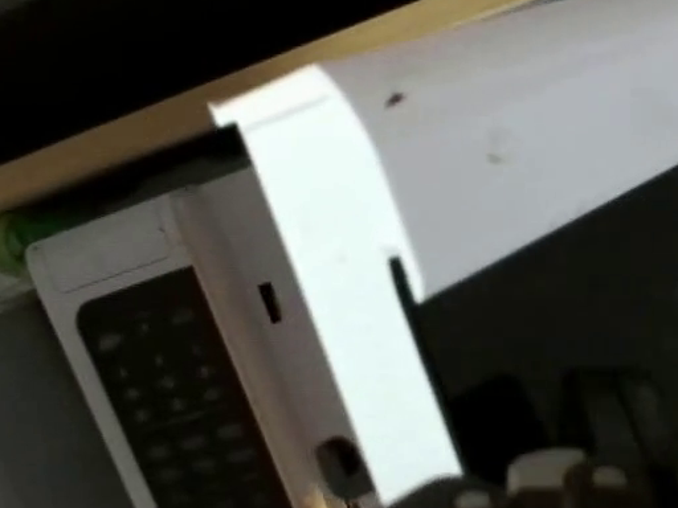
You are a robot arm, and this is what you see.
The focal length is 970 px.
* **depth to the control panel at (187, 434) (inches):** 21.8
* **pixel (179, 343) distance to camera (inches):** 21.5
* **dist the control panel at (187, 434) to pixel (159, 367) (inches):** 1.6
